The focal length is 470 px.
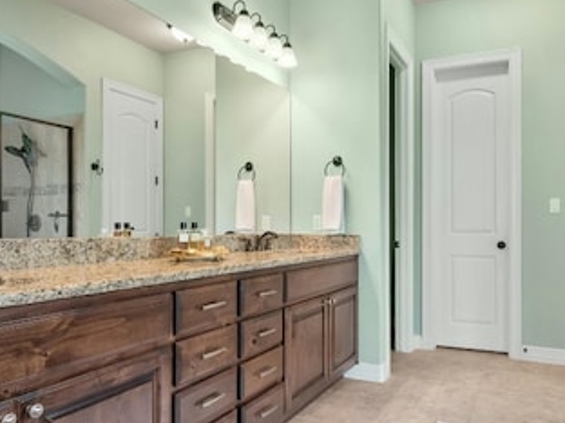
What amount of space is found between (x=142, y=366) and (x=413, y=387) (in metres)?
2.02

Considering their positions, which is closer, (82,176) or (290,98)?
(82,176)

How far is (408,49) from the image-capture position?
3.79m

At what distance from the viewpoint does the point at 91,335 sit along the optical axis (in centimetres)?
129

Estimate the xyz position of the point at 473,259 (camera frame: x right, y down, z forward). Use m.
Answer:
(1.58, 0.40, 3.72)

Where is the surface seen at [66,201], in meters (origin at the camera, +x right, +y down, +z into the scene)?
(-0.83, -0.03, 1.92)

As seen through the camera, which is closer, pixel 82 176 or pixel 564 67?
pixel 82 176

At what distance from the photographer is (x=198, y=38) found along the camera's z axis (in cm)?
266

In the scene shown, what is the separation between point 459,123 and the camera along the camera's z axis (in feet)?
12.6

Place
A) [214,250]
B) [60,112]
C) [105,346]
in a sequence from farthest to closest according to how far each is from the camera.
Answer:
1. [214,250]
2. [60,112]
3. [105,346]

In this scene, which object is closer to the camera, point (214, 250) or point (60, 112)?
point (60, 112)

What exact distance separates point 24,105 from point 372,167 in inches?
77.9

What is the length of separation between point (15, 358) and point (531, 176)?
3516mm

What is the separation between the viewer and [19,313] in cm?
112

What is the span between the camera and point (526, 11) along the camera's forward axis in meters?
3.57

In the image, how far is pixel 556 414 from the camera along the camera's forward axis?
2358 millimetres

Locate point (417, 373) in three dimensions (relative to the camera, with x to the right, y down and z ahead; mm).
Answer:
(957, 1144, 3158)

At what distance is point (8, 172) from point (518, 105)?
3366mm

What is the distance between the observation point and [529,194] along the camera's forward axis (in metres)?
3.48

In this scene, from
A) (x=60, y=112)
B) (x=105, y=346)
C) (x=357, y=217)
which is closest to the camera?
(x=105, y=346)

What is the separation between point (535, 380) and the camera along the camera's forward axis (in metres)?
2.93

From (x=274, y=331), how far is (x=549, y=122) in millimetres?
2717

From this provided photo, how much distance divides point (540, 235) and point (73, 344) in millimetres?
3336
